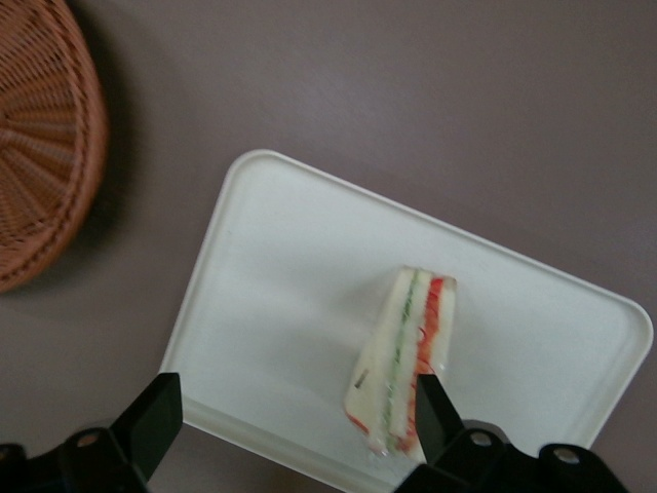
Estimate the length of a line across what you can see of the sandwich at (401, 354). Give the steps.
Physical span ≈ 14.5 cm
Opposite edges: (378, 453), (421, 269)
Span in the image = sqrt((421 - 378)^2 + (453 - 269)^2) = 189 px
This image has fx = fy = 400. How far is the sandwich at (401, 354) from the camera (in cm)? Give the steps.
Depth = focal length * physical span / span in the image = 400 * 14.5 / 189 = 30.7 cm
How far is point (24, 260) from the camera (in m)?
0.317
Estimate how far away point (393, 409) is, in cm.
28.2
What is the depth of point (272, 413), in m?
0.375
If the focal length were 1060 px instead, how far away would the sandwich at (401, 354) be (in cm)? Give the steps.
Depth = focal length * physical span / span in the image = 1060 * 14.5 / 189 = 81.3 cm
